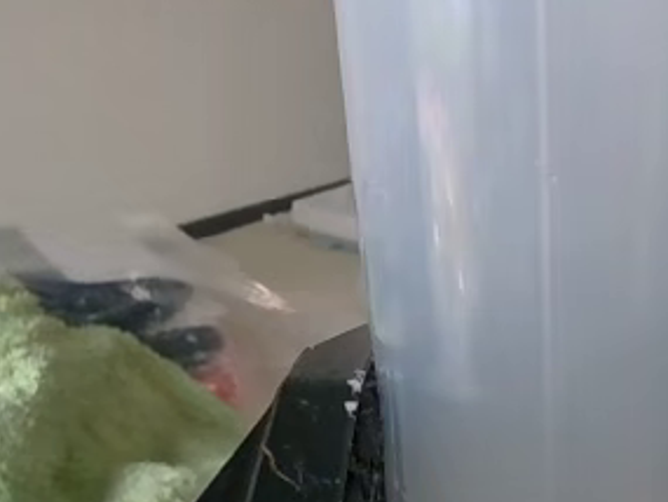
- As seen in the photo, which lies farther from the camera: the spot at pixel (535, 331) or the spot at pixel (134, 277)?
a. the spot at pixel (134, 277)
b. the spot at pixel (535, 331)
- a
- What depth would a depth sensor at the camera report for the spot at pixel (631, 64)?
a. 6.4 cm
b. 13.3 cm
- a
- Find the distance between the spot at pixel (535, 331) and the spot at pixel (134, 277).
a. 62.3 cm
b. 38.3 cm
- b
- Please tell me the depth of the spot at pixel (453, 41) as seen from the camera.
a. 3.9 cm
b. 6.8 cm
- b
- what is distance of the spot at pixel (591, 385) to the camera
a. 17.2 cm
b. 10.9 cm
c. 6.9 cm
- c
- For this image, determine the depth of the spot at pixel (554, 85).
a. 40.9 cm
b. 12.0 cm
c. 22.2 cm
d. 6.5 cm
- d
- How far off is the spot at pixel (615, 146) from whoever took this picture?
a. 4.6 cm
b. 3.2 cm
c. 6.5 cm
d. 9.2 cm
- c
